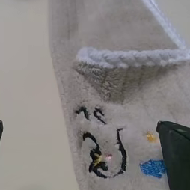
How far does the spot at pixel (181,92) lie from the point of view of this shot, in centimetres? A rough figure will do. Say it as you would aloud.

nineteen centimetres

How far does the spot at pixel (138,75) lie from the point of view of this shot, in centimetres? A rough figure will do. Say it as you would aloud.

nineteen centimetres

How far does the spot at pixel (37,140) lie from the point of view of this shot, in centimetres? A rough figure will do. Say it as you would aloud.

eighteen centimetres

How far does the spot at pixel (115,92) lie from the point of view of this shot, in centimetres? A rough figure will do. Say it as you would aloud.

nineteen centimetres

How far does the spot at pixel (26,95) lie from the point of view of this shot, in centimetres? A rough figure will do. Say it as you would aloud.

twenty-one centimetres

